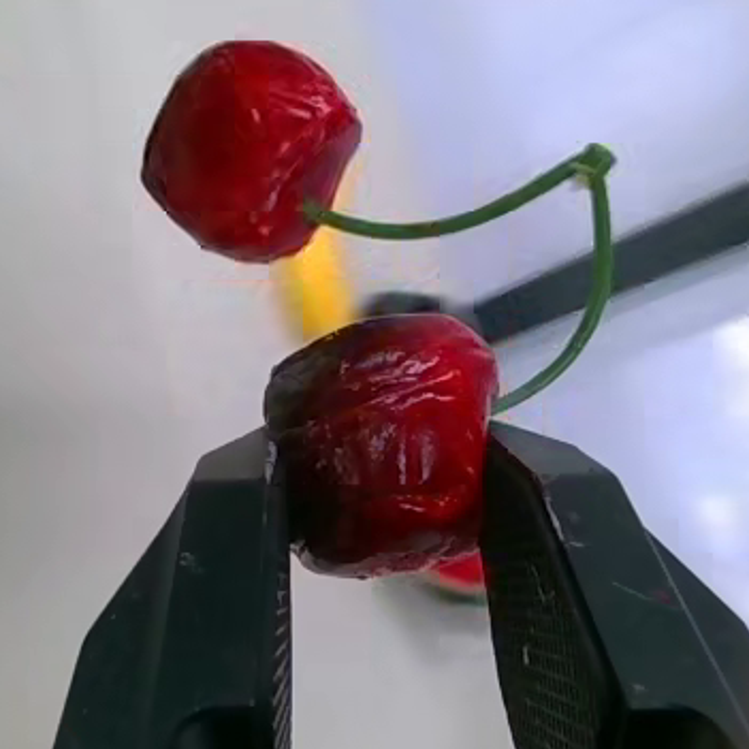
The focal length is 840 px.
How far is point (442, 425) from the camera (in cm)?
9.0
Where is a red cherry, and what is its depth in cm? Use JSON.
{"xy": [252, 137], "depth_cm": 10.0}
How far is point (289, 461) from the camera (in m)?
0.09
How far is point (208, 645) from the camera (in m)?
0.06
